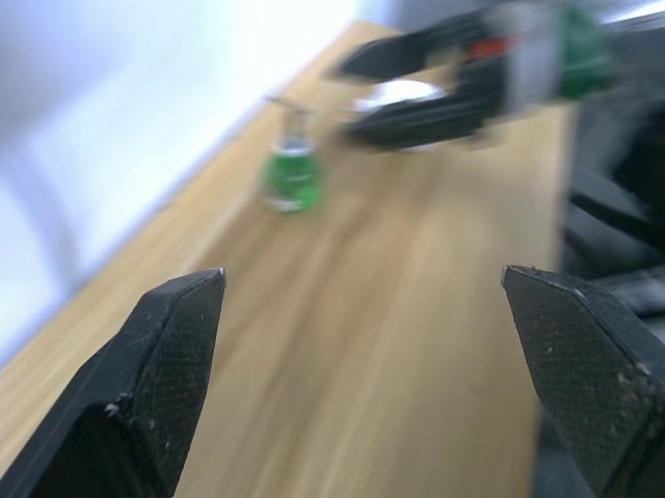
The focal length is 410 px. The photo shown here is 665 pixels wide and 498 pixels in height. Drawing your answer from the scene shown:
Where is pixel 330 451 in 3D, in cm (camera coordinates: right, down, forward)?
(-0.1, 11.2, 22.0)

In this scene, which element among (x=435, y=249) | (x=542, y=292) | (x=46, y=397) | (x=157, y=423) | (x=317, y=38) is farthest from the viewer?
(x=317, y=38)

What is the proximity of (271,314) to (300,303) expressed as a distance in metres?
0.021

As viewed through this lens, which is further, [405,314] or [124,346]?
[405,314]

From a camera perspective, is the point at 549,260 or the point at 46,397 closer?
the point at 46,397

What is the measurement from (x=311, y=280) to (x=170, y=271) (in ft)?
0.321

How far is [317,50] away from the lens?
0.447 m

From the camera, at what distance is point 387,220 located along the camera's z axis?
32.1 cm

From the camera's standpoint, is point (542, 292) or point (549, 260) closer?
point (542, 292)

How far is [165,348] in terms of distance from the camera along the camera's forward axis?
68 millimetres

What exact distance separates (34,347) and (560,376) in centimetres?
28.6

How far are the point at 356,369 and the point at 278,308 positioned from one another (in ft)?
0.211

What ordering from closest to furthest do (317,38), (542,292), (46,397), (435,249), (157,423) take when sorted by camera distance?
(157,423) → (542,292) → (46,397) → (435,249) → (317,38)

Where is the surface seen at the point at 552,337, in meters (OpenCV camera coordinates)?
(0.044, 0.019, 0.082)

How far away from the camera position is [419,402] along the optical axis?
23.8 centimetres

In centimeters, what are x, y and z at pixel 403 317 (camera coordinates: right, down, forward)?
(4.7, 4.7, 27.1)

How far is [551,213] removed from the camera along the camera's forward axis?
341 mm

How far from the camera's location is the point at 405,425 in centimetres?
23.0

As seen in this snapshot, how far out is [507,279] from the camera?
0.344 ft

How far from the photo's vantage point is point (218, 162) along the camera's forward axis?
13.85 inches

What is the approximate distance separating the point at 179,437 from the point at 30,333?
0.238 metres

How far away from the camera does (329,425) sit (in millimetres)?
228

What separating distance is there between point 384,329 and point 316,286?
0.055 m
